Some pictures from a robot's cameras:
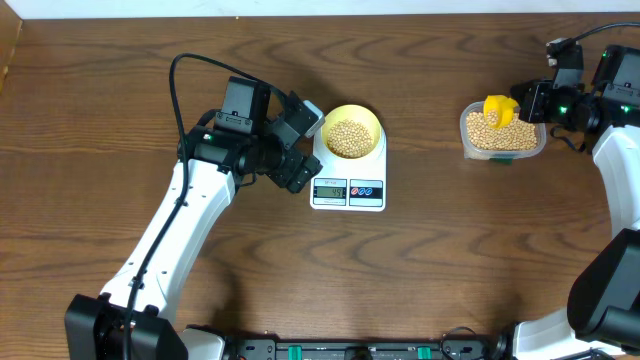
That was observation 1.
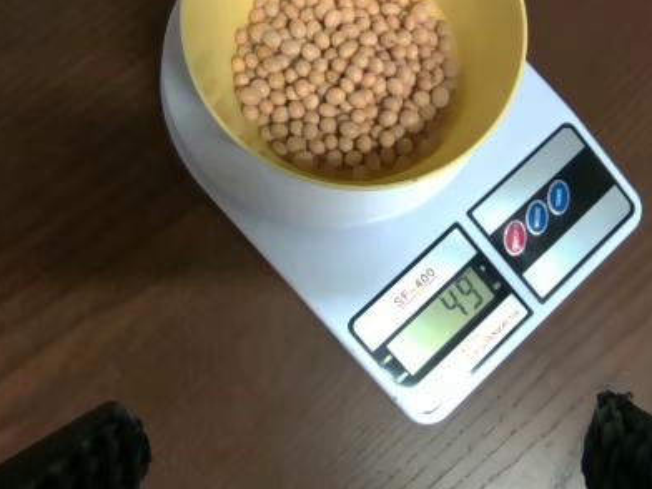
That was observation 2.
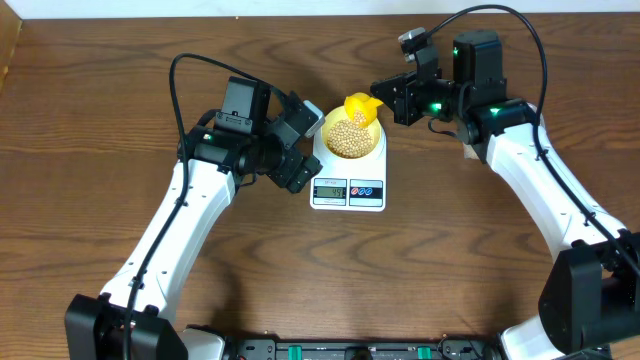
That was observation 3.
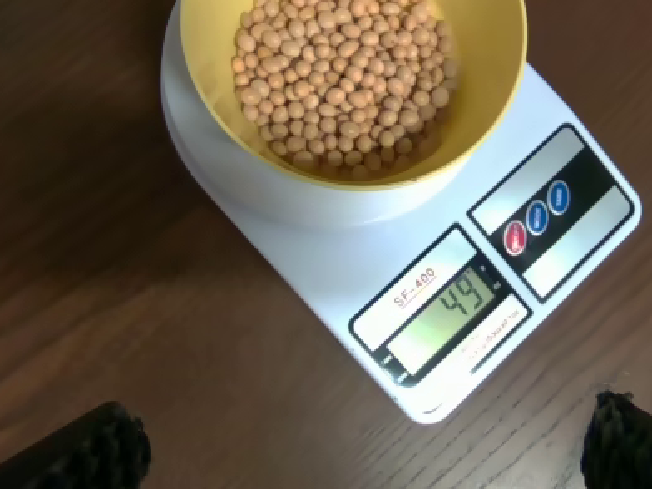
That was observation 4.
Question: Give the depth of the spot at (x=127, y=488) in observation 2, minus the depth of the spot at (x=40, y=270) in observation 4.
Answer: -16.2 centimetres

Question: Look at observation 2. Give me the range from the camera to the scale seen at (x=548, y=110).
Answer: 24.6 centimetres

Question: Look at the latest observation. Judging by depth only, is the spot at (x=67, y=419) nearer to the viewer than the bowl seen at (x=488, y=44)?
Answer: no

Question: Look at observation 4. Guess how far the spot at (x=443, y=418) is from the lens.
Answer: 23.5 centimetres

